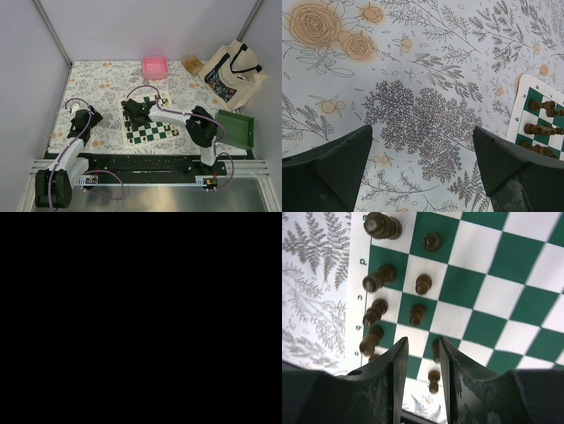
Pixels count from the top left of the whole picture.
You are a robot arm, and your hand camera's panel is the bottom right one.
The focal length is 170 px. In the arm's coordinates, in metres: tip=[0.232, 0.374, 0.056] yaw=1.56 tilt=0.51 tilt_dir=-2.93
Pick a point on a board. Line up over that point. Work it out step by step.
Board: at (502, 256)
Going straight down, the gripper lands at: (427, 323)
Error right in the image: about 0.067 m
Error up in the image: about 0.069 m
Image right, in the arm's axes = (cos(yaw), sin(yaw)) = (cos(1.56), sin(1.56)) = (0.011, 1.000)
Image up, in the arm's axes = (-sin(yaw), cos(yaw)) = (-1.000, 0.011)
Move = error right * image right + error up * image up = 0.067 * (0.011, 1.000) + 0.069 * (-1.000, 0.011) = (-0.068, 0.068) m
Target = tip + move = (0.232, 0.374) + (-0.068, 0.068) = (0.164, 0.442) m
Length of the move = sqrt((-0.068)^2 + 0.068^2) = 0.096 m
Lined up to begin with (within 0.02 m)? 0.096 >= 0.02, so no
